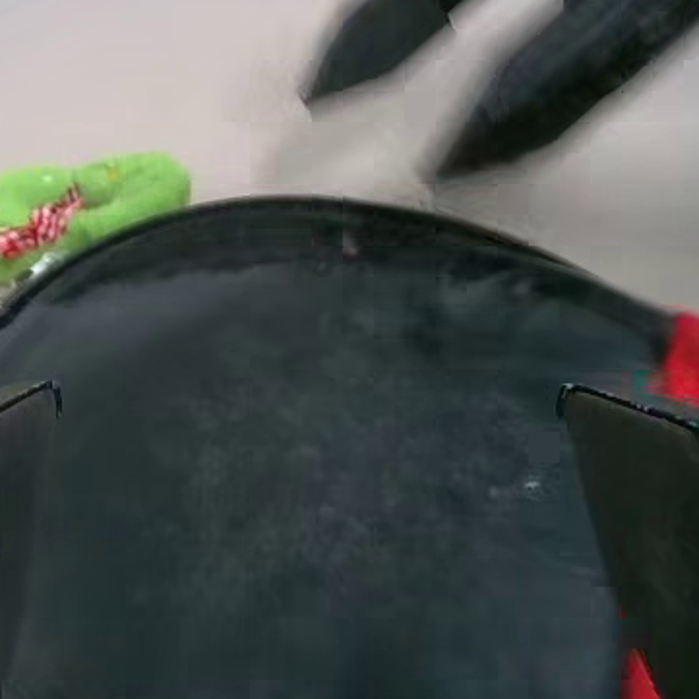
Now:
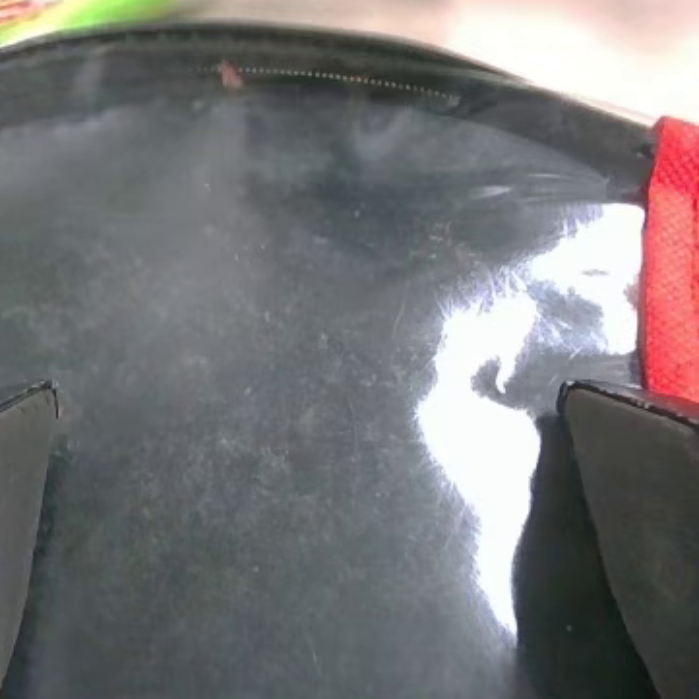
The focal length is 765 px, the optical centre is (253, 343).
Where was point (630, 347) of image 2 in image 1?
out of view
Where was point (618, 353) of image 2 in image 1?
hidden
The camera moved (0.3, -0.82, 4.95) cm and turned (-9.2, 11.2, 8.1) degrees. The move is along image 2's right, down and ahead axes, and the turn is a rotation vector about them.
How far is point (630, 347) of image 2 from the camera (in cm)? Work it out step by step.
Same point in image 1: out of view, so can't triangulate
Depth ≈ 11.0 cm
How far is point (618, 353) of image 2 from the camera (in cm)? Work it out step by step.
Same point in image 1: hidden, so can't triangulate
Depth ≈ 10.9 cm
